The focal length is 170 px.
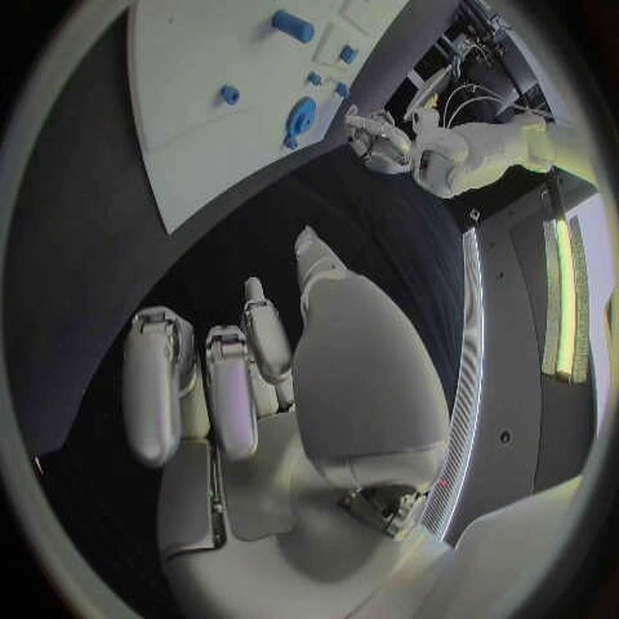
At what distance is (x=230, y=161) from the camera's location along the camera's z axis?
0.638 feet

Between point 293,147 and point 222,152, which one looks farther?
point 293,147

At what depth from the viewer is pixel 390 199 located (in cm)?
110.7

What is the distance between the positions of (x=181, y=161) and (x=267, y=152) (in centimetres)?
16.0

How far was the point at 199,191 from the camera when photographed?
0.608ft

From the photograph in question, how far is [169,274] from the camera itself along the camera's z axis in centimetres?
23.5

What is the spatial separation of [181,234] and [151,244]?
5.3 centimetres

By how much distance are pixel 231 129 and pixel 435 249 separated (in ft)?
5.55

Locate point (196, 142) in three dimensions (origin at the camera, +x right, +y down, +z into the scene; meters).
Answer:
(-0.114, -0.141, 0.130)

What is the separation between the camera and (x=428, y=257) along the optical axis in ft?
3.89

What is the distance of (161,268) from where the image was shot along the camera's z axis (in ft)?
0.71

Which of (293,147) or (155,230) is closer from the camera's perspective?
(155,230)

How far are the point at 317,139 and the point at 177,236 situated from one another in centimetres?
35.1

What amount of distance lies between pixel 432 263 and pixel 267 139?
1.49 m

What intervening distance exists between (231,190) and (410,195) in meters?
1.62

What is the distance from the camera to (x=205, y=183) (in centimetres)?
18.5

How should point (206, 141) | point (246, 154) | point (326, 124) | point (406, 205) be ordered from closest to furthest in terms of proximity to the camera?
point (206, 141)
point (246, 154)
point (326, 124)
point (406, 205)

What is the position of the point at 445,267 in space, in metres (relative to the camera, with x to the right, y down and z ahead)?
(1.313, -0.309, 1.288)

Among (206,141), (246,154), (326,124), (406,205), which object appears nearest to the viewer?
(206,141)

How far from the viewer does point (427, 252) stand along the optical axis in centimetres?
119.1

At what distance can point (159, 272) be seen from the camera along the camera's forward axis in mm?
215

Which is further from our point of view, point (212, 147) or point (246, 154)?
point (246, 154)

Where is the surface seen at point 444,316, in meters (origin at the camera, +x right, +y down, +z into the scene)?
(1.136, 0.049, 1.145)
